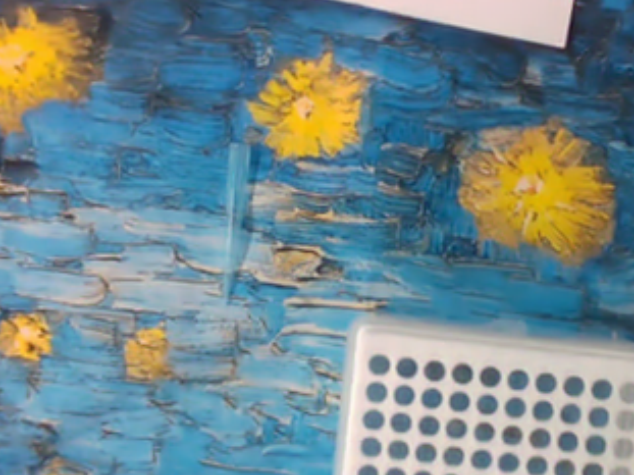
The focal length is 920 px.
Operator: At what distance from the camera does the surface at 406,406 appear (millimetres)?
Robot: 340 millimetres.
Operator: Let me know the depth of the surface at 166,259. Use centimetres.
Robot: 40.8 centimetres.
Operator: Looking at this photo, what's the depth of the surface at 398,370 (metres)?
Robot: 0.341 metres.
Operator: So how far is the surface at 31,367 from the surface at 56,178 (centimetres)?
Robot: 8.3 centimetres.
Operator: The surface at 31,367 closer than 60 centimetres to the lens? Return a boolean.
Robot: True
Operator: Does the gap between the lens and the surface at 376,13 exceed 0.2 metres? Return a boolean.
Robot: True
